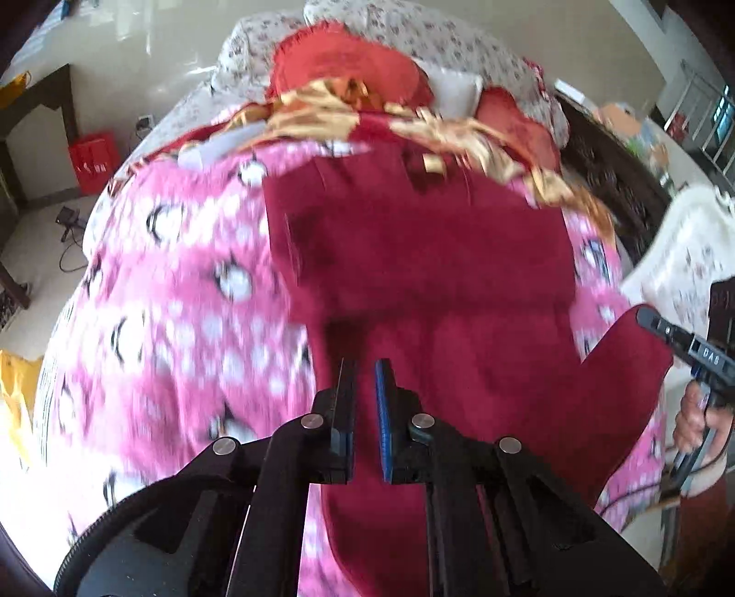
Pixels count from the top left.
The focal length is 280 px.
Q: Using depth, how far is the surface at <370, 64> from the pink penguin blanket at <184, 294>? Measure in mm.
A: approximately 651 millimeters
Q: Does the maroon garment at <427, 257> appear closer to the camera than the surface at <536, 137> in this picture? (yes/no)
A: yes
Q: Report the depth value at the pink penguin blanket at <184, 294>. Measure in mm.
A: approximately 206 millimeters
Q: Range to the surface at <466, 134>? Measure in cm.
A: approximately 40.6 centimeters
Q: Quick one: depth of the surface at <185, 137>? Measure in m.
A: approximately 0.310 meters
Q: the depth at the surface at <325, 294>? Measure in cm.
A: approximately 22.2 centimeters
